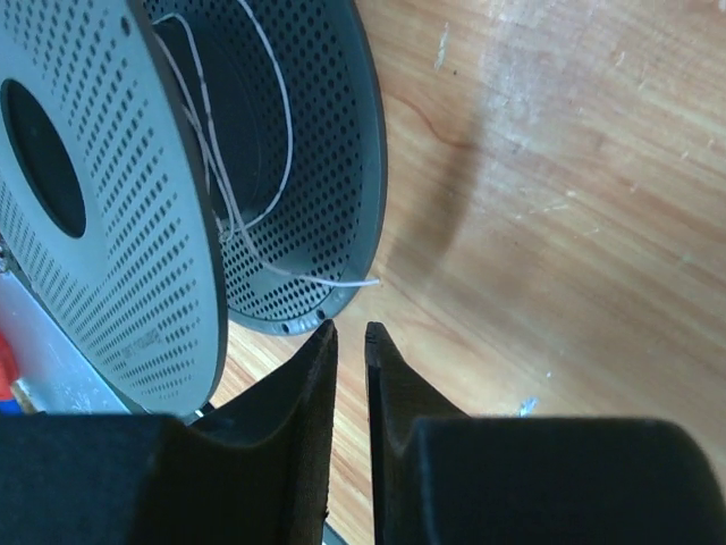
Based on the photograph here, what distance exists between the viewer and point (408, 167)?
15.1 centimetres

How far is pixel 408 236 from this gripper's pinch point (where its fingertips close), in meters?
0.04

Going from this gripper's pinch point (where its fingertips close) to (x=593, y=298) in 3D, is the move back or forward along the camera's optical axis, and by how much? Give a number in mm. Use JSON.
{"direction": "back", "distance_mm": 20}

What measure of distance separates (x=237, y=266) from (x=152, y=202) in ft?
0.38

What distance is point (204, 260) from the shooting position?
0.379ft

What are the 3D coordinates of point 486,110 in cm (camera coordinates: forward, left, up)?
(12.8, -3.3, 4.3)

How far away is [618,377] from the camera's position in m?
0.13

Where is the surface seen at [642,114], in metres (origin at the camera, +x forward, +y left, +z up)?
(0.105, -0.062, 0.035)

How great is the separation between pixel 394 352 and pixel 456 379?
6.8 cm

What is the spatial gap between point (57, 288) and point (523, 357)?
19.6 cm

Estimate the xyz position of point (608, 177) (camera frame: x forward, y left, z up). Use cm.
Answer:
(11.5, -5.9, 2.3)

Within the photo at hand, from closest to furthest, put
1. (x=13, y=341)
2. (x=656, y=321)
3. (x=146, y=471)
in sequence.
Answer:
(x=146, y=471) → (x=656, y=321) → (x=13, y=341)

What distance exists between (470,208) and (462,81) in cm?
3.6

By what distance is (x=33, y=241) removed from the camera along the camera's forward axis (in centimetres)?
21.0

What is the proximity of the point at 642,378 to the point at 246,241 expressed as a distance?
0.16 metres

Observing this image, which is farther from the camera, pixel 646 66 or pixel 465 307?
pixel 465 307

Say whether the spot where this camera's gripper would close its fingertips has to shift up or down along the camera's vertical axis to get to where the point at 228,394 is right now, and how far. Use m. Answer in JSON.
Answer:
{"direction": "down", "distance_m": 0.059}

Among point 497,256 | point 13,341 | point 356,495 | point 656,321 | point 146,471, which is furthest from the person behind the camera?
point 13,341

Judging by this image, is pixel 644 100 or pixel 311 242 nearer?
pixel 644 100

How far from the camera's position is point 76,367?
55.3 centimetres

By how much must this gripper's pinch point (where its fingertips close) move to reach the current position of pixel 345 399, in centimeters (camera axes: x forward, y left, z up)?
(7.8, 0.5, -4.0)

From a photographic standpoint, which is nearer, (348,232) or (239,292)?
(348,232)

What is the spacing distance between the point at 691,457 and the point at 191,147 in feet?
0.33

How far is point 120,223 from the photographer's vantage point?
140mm

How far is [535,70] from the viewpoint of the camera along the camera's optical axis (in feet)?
0.38

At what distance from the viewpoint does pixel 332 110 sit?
15.8cm

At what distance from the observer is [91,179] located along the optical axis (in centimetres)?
14.2
